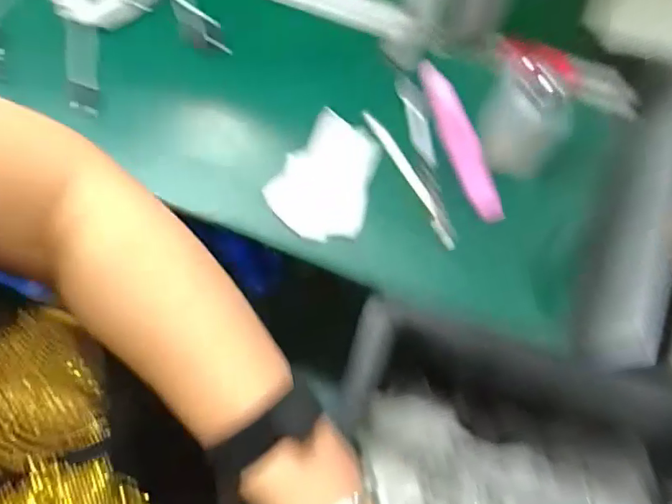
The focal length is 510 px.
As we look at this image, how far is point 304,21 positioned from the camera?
0.641 m

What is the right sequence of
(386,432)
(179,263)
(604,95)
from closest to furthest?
(179,263)
(386,432)
(604,95)

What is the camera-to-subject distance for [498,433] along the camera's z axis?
54.2 cm

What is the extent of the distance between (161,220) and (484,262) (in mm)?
361

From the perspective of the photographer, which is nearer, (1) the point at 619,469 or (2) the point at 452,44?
(1) the point at 619,469

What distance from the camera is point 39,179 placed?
0.720 ft

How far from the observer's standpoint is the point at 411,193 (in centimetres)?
54.4

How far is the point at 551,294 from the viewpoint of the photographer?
1.683ft

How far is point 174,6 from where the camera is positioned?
0.613 meters

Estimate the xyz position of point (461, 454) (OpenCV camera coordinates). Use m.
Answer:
(0.126, 0.204, 0.509)

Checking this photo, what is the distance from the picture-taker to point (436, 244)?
1.736ft

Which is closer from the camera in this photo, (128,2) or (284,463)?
(284,463)

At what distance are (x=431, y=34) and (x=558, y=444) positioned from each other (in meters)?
0.479

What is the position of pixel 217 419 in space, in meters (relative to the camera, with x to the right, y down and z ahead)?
(-0.058, 0.083, 0.251)

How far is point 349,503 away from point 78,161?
0.685ft

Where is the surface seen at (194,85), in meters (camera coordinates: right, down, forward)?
(-0.185, -0.218, 0.663)

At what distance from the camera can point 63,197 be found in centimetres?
22.7

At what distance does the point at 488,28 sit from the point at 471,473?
1.610ft

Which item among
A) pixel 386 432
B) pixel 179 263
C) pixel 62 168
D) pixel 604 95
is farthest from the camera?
pixel 604 95

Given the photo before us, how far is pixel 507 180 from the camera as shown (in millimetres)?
559

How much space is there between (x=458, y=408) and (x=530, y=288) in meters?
0.150

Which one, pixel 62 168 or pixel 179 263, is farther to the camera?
pixel 179 263

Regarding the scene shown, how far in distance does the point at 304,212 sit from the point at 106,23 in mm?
349
